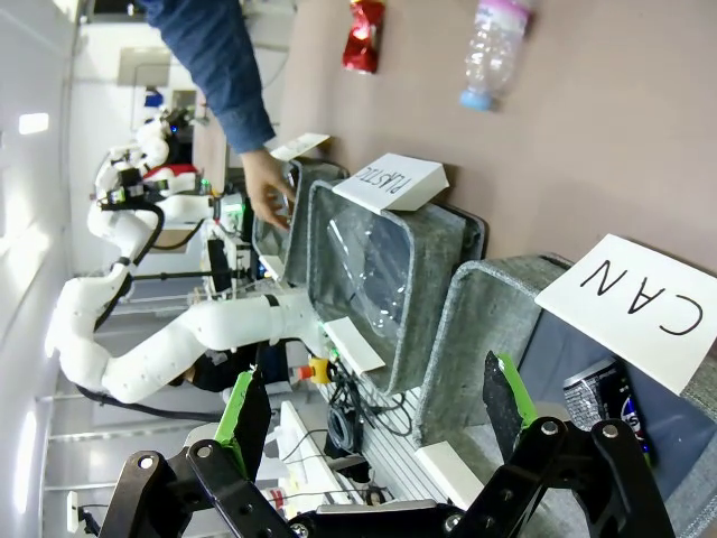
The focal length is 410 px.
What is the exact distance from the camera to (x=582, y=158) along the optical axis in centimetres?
29.7

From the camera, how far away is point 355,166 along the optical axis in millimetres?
654

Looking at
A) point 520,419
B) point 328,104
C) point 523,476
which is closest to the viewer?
point 523,476

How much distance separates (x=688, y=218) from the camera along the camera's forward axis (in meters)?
0.212

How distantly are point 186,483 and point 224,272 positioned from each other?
148.5 cm

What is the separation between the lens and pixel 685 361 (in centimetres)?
17.0

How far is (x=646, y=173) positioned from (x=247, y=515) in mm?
320

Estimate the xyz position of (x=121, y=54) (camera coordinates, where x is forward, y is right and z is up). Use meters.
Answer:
(3.754, -2.717, 2.677)

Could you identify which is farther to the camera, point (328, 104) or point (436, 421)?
point (328, 104)

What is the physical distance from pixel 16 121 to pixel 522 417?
4.260 meters

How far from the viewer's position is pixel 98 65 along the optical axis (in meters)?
3.712

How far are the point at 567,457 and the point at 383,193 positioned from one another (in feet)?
1.245

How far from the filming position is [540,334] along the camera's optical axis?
1.176ft

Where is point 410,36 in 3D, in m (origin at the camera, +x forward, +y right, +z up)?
(0.482, 0.079, 0.331)

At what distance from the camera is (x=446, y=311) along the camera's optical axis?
33.9 centimetres

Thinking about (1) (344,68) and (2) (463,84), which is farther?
(1) (344,68)

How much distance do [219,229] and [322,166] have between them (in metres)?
1.071

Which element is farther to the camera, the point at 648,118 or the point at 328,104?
the point at 328,104

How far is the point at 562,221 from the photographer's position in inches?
12.75

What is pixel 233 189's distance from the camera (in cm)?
159.1

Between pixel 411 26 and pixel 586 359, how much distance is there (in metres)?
0.461

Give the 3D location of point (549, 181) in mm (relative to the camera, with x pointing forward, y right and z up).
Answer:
(333, 179, 91)

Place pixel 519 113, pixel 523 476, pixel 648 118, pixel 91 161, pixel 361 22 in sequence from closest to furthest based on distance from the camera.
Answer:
pixel 523 476
pixel 648 118
pixel 519 113
pixel 361 22
pixel 91 161
